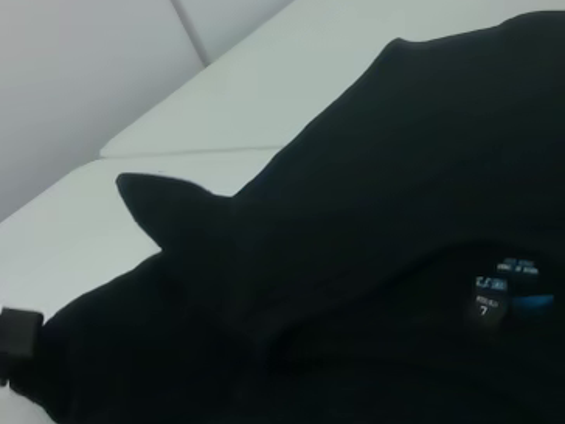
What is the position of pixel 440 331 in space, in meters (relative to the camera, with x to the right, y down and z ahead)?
(0.065, 0.050, 0.390)

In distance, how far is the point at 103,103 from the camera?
96.0 cm

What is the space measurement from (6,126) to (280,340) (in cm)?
55.3

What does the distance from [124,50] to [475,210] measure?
588mm

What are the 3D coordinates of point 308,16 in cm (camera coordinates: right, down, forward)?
(2.7, -20.6, 99.5)

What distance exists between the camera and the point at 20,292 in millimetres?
674

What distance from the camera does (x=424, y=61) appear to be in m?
0.686

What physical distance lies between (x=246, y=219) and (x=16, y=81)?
430 millimetres

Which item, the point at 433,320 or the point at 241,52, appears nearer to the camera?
the point at 433,320

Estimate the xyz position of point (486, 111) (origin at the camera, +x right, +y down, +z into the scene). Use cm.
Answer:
(12.2, -6.0, 56.5)

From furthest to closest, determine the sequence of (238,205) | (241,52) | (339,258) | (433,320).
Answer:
(241,52)
(238,205)
(339,258)
(433,320)

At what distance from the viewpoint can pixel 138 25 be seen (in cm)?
97.4

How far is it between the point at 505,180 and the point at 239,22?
0.622 m

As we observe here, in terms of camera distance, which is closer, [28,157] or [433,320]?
[433,320]

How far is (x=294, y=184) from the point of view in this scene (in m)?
0.597

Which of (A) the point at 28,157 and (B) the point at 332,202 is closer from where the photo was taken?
(B) the point at 332,202

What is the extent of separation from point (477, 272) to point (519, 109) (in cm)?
16.1

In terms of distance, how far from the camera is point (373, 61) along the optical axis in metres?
0.751

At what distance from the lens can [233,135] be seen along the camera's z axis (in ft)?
2.499

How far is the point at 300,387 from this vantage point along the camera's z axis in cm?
40.2

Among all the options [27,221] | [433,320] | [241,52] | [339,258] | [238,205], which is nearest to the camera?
[433,320]

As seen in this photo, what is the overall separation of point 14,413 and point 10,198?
1.443ft

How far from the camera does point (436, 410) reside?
0.348 metres
